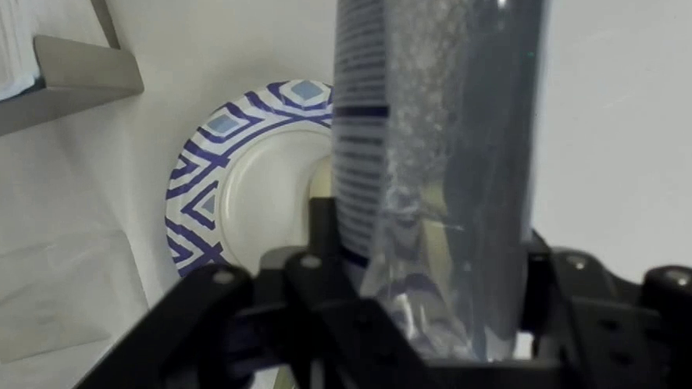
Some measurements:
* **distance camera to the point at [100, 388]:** 3.4in.
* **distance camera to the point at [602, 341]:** 3.8in.
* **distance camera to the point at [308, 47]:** 13.2in.
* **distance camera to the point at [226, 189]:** 13.6in.
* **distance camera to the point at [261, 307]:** 4.6in.
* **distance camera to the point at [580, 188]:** 13.8in.
